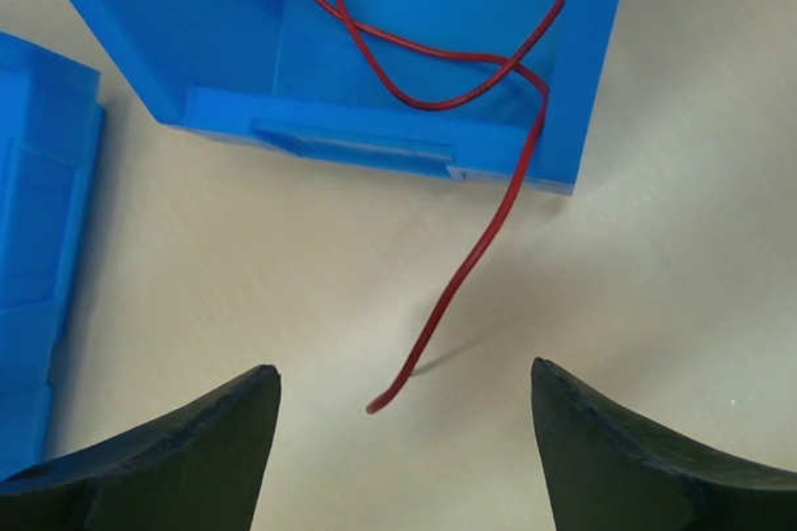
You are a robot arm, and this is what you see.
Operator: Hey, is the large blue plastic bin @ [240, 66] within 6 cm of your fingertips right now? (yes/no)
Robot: no
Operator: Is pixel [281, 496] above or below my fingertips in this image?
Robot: below
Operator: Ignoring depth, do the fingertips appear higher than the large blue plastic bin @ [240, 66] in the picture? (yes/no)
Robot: no
